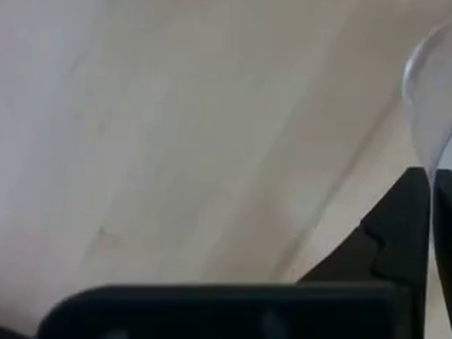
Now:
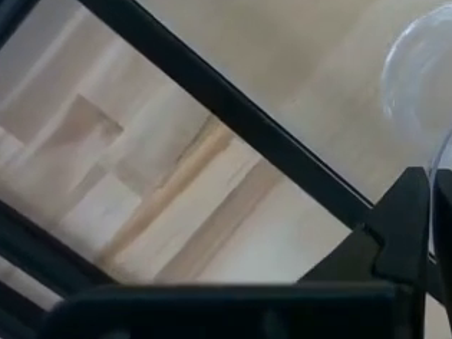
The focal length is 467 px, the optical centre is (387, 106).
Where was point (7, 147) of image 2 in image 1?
out of view
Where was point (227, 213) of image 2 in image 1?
out of view
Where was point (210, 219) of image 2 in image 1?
out of view
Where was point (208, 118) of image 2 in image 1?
out of view
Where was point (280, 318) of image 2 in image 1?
on the gripper
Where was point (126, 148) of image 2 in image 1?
out of view
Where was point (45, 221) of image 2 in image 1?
out of view
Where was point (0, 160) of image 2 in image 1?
out of view
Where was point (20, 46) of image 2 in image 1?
out of view
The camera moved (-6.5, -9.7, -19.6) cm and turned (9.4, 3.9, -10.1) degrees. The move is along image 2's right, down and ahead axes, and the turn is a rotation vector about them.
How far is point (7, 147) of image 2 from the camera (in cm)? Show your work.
Match in image 1: out of view, so can't triangulate
Depth by eye ≈ 33.5 cm
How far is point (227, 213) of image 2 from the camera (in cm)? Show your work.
Match in image 1: out of view, so can't triangulate
Depth by eye ≈ 35.6 cm
